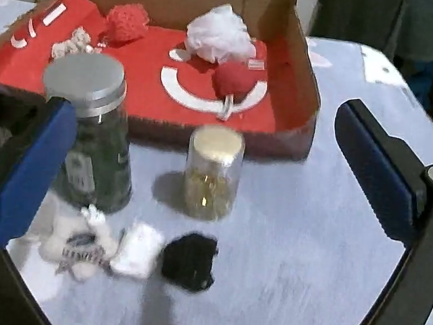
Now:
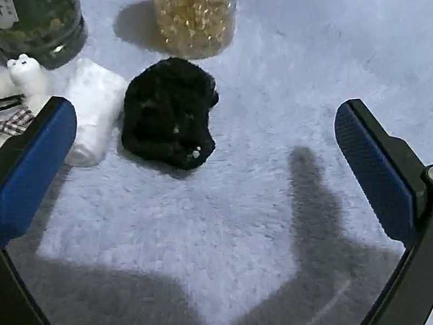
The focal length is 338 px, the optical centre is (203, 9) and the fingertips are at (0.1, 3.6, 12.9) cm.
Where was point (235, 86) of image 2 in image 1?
[229, 242]
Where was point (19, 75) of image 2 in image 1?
[93, 224]
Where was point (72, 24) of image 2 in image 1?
[126, 189]
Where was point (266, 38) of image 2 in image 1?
[253, 212]
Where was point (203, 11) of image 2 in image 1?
[216, 199]
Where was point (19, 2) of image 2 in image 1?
[97, 182]
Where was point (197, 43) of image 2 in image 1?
[209, 213]
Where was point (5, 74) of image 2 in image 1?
[81, 220]
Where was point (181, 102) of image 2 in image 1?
[198, 261]
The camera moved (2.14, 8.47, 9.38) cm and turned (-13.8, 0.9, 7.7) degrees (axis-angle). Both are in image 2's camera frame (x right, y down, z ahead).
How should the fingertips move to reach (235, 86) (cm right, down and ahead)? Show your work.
Match in image 1: (229, 242)
Lens distortion: too large to triangulate
Estimated depth ≈ 15.9 cm
Right of the camera = (x - centre x) × depth / focal length = (235 - 203) × 15.9 / 338 = 1.5 cm
Down from the camera = (y - centre y) × depth / focal length = (86 - 9) × 15.9 / 338 = 3.6 cm
Offset = (right, down, depth) - fingertips = (1.5, 3.6, 15.9) - (0.1, 3.6, 12.9) = (1.4, 0.0, 3.0) cm
If I closed now, would that point be between the fingertips? no
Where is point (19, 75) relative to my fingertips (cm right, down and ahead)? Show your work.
Match in image 1: (93, 224)
Lens distortion: significant, but it mostly cancels in the depth
Without the rotation = (93, 224) rotated by (13.8, -0.9, -7.7) degrees = (121, 135)
Shift in x = 121 - 19 = 102 px
Pixels from centre = 121 - 203 = -82 px
Depth = (focal length × move right - pixels from centre × move ahead) / shift = (338 × 2.14 - (-82) × 9.38) / 102 = (723.32 - (-769.16)) / 102 = 1492.48 / 102 = 14.6 cm
Right of the camera ≈ -9.1 cm
Down from the camera ≈ 3.3 cm
Offset = (right, down, depth) - fingertips = (-9.1, 3.3, 14.6) - (0.1, 3.6, 12.9) = (-9.2, -0.3, 1.7) cm
If I closed now, would that point be between the fingertips? no
